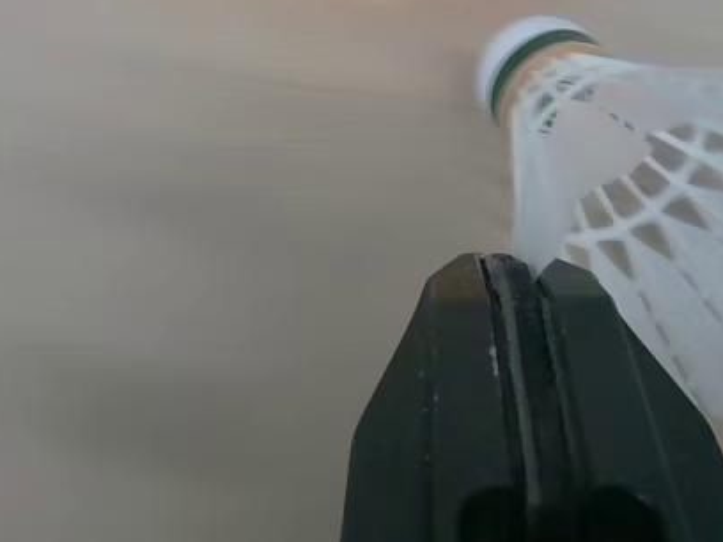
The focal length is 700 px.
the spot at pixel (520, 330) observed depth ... 7.0 centimeters.
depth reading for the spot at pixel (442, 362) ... 6.6 centimeters.
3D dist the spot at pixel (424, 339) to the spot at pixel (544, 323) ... 1.3 centimeters.
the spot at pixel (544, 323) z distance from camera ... 7.1 centimeters.
